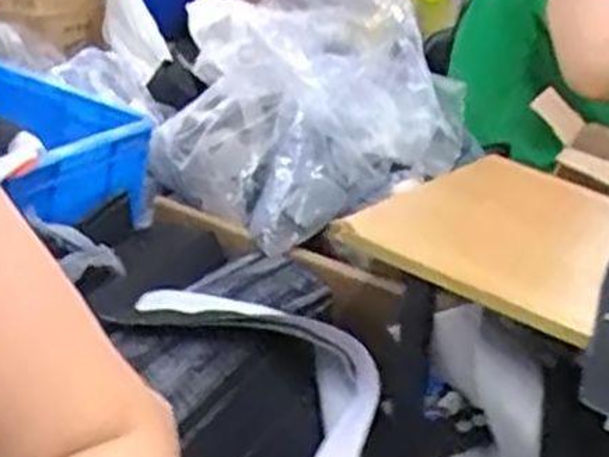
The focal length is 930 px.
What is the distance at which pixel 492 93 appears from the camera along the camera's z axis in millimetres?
1316

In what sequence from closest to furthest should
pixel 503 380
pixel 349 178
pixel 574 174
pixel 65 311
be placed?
pixel 65 311 < pixel 503 380 < pixel 349 178 < pixel 574 174

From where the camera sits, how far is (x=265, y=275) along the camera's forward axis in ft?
2.895

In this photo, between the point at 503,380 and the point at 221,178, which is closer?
the point at 503,380

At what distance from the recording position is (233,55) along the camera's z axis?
2.380 m

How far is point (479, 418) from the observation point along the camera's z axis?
2.176 ft

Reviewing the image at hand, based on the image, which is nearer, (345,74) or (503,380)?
(503,380)

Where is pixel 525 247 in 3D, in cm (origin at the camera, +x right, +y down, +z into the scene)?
(17.4, 1.5, 74.6)

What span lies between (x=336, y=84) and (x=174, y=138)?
19.4cm

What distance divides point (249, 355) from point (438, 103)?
392 mm

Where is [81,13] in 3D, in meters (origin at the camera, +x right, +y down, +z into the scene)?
(-0.507, -0.490, 2.111)

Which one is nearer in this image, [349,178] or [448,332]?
[448,332]

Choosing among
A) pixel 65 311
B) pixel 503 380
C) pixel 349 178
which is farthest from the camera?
pixel 349 178

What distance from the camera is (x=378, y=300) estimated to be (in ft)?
2.893

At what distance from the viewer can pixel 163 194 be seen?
1.008 metres

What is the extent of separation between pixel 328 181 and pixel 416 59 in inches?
6.02

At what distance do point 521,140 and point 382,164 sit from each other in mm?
310

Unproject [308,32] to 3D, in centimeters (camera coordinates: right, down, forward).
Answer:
(0.4, -20.2, 97.1)

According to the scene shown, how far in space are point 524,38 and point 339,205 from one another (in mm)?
548

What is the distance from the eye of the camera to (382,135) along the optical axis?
0.974 m

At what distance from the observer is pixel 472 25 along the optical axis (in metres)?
1.391

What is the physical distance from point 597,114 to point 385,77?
20.87 inches

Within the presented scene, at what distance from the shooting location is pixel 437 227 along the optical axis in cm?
84.2
